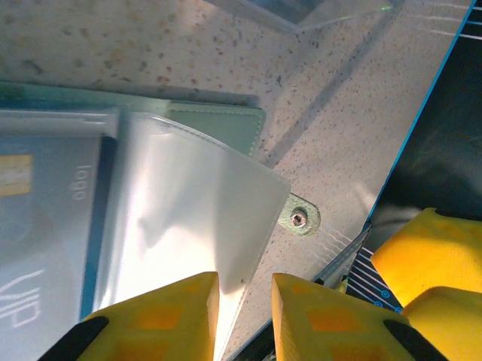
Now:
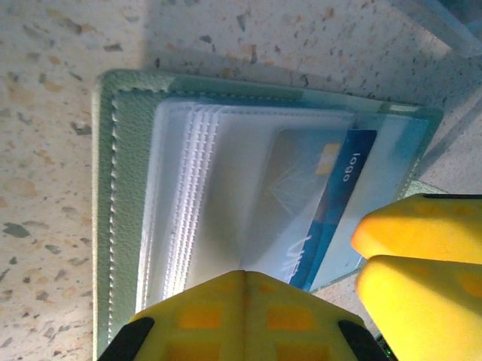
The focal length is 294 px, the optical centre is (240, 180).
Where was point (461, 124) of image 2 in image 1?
[312, 102]
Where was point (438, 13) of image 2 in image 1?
out of view
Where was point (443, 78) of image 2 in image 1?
[269, 57]
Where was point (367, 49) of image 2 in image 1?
[130, 27]
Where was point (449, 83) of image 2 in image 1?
[279, 61]
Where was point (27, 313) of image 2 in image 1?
out of view
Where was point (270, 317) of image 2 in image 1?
on the gripper
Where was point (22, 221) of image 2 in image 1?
out of view
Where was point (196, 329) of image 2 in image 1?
on the gripper
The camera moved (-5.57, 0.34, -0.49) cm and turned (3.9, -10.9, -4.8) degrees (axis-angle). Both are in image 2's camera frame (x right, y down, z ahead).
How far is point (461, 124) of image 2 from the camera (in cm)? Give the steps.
Same point in image 1: (312, 102)
Lens distortion: small
With the camera's turn undone = (312, 102) rotated by (-3.9, 10.9, 4.8) degrees = (379, 127)
Shift in x = 379 − 461 = -82 px
Pixels from centre = 379 − 240 = 139 px
Depth = (focal length × move right − pixels from centre × move ahead) / shift = (294 × (-5.57) − 139 × (-0.49)) / (-82) = (-1637.58 − (-68.11)) / (-82) = -1569.47 / (-82) = 19.1 cm
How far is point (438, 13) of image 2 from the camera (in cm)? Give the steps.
Same point in image 1: out of view, so can't triangulate
Depth ≈ 11.0 cm
